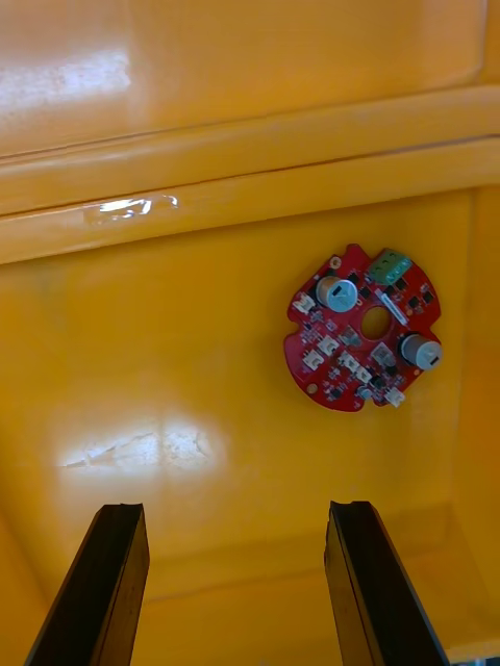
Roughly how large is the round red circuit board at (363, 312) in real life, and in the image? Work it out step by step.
Real size ≈ 8.7 cm
Opposite edges: (354, 411), (369, 257)
Size in the image = √((369 - 354)² + (411 - 257)²) = 155 px
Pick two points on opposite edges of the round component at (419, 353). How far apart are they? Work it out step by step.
Real size ≈ 1.5 cm
Opposite edges: (414, 364), (427, 339)
Size in the image = √((427 - 414)² + (364 - 339)²) = 28 px
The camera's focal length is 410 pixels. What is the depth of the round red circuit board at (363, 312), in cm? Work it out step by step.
Depth = focal length · real size / size in the image = 410 · 8.7 / 155 = 23.0 cm
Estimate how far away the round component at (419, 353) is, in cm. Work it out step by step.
Depth = focal length · real size / size in the image = 410 · 1.5 / 28 = 22.0 cm
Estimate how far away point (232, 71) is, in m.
0.176
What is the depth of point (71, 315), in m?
0.211
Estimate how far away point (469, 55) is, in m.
0.182
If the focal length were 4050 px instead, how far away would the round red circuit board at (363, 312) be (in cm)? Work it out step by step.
Depth = focal length · real size / size in the image = 4050 · 8.7 / 155 = 227.3 cm
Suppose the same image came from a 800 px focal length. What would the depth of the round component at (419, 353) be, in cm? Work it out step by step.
Depth = focal length · real size / size in the image = 800 · 1.5 / 28 = 42.9 cm
